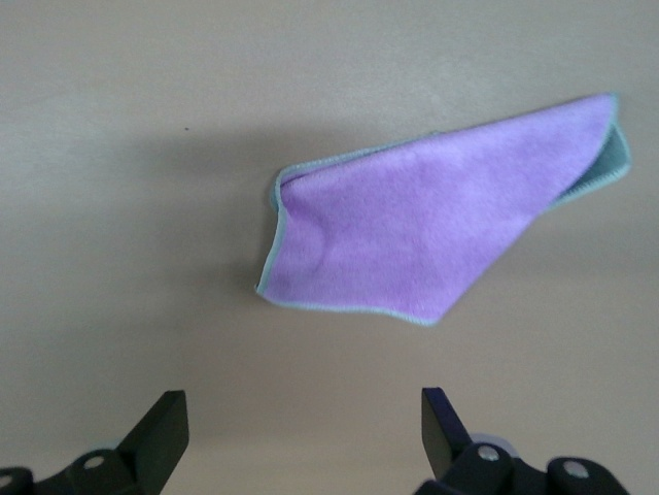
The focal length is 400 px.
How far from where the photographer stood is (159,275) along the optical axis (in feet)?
1.016

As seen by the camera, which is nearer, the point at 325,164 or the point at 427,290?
the point at 325,164

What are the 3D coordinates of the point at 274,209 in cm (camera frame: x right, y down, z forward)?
(-4.2, -2.9, 29.3)

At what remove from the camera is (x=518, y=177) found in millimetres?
276

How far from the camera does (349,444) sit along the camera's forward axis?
0.352m

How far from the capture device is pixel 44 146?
0.283 meters

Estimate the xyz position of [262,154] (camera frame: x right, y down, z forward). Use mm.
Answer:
(-50, -67, 284)

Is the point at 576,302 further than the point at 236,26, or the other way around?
the point at 576,302

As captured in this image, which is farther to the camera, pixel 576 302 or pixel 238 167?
pixel 576 302

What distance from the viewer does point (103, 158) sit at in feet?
0.935

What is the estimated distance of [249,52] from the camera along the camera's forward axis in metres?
0.265

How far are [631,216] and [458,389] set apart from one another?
0.188m

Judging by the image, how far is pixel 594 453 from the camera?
0.352 m

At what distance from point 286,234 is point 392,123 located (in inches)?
4.27

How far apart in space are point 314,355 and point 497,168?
199 millimetres

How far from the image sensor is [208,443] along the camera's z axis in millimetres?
353

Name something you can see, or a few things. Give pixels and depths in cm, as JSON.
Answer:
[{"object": "towel", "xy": [432, 228], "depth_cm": 29.0}]

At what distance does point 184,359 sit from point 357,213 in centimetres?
18.8
